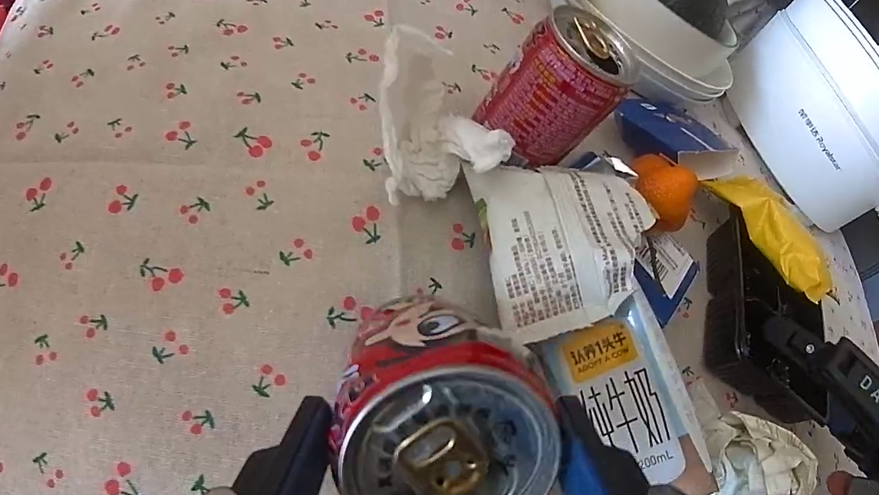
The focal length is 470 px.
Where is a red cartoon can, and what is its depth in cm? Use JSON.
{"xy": [444, 430], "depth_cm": 9.3}
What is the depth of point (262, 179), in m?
0.19
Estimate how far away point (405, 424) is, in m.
0.10
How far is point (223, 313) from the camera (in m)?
0.17
